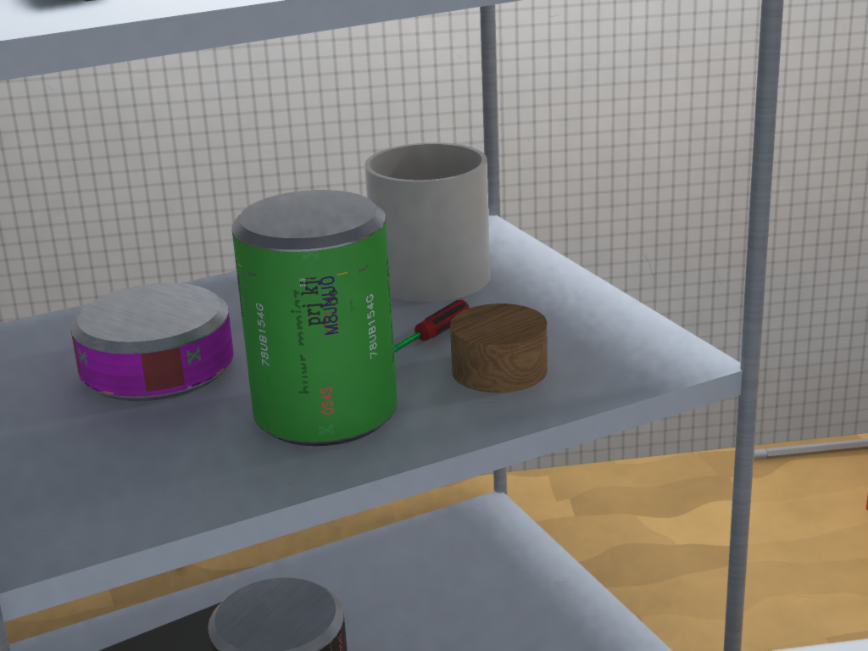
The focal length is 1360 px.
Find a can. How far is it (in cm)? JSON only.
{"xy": [316, 315], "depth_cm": 63.4}
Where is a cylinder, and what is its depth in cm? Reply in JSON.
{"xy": [498, 347], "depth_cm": 69.9}
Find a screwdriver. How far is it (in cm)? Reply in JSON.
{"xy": [434, 324], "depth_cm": 76.8}
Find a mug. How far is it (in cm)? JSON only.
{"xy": [433, 219], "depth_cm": 79.7}
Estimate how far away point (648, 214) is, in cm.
129.9
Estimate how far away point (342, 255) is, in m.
0.626
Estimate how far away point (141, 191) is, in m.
1.223
